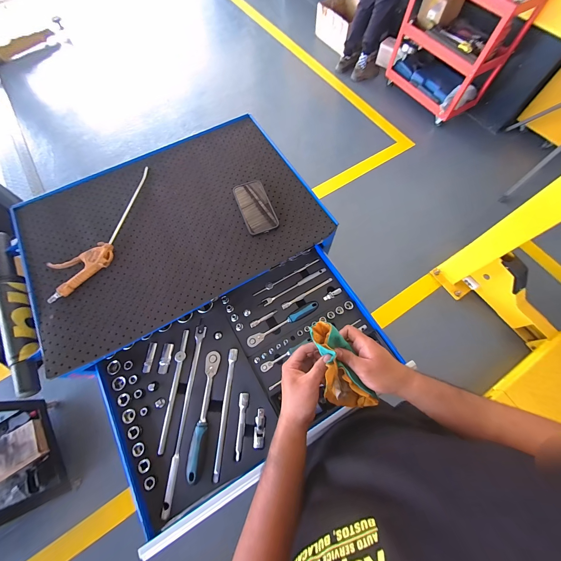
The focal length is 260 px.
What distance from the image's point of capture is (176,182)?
0.678 metres

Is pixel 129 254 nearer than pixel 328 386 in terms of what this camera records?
No

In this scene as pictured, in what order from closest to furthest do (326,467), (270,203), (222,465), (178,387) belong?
(326,467), (222,465), (178,387), (270,203)

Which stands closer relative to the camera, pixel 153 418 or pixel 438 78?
pixel 153 418

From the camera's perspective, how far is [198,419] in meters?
0.536

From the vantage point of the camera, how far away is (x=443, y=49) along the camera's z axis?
1879 mm

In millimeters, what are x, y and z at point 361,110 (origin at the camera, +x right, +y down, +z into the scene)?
(716, -1507, 2272)

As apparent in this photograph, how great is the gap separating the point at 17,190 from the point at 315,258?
2634mm

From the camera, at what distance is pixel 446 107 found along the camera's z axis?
6.346 ft

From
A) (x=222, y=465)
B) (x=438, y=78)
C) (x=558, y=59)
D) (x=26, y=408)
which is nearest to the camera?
(x=222, y=465)

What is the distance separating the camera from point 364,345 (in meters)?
0.421

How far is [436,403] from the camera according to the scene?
385 mm

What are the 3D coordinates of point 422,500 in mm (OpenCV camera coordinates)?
(133, 205, 239)

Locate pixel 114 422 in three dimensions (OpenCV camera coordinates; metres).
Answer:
(-0.336, 0.287, 0.518)

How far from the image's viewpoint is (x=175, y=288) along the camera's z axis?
0.561m

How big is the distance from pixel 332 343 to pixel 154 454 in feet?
1.398

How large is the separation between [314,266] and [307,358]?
0.275 metres

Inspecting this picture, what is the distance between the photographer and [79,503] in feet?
4.155

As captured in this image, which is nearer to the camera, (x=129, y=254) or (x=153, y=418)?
(x=153, y=418)

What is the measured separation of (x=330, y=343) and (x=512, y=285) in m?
1.555

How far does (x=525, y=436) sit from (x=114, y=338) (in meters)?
0.693

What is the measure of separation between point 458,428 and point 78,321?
0.712 metres

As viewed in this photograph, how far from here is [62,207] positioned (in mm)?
654
